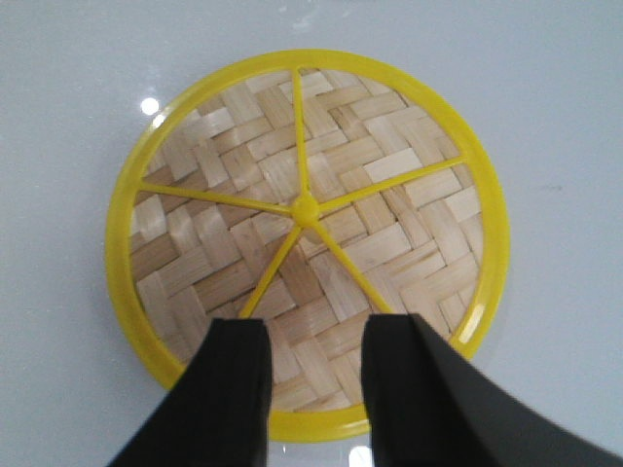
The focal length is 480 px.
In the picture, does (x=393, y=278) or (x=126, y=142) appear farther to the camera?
(x=126, y=142)

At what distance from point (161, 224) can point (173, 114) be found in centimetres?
6.7

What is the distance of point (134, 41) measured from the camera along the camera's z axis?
1.025 ft

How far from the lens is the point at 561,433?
69 millimetres

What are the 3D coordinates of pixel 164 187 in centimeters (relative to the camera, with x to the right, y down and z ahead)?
(-7.9, -1.9, 26.2)

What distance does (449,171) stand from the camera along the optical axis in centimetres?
26.6

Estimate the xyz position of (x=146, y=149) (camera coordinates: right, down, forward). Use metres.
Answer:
(-0.092, -0.041, 0.273)

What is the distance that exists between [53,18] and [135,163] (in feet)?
0.428

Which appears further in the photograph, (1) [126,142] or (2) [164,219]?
(1) [126,142]

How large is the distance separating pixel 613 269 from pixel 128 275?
0.274 m

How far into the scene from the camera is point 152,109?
0.300 meters

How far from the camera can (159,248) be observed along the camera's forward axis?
0.255 metres

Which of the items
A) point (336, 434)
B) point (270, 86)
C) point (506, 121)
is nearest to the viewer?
point (336, 434)

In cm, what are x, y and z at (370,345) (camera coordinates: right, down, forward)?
(1.3, 2.7, 10.3)

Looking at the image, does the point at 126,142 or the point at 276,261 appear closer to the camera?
the point at 276,261

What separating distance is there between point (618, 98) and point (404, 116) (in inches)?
5.79

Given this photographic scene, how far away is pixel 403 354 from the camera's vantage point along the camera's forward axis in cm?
9.7

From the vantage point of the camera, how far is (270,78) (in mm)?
282

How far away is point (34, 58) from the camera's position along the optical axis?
1.011 ft

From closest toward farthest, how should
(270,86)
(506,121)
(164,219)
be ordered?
(164,219)
(270,86)
(506,121)

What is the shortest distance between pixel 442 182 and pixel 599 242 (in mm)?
105

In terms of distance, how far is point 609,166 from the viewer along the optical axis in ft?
0.970

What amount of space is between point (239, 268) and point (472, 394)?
175 millimetres
